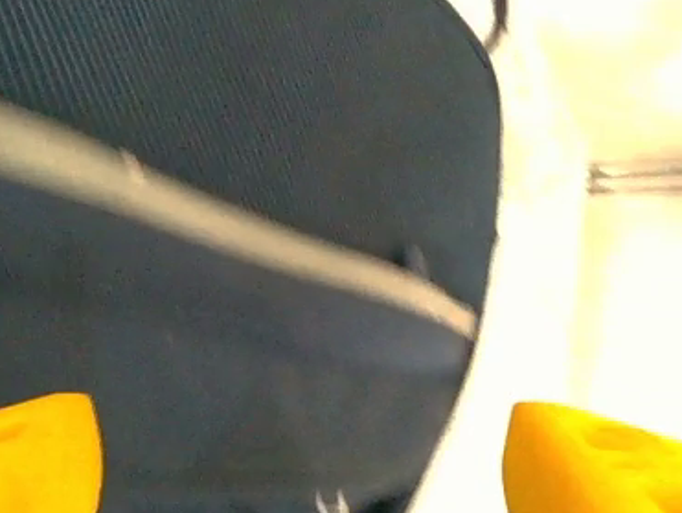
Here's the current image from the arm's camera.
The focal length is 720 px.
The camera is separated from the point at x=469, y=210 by 0.268 metres.
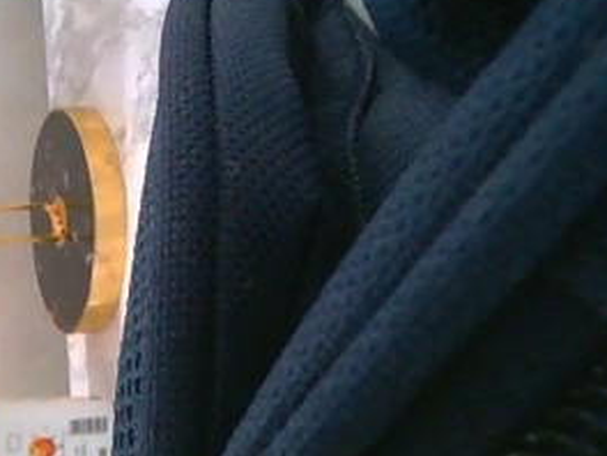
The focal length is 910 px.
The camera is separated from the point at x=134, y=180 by 0.540 metres.
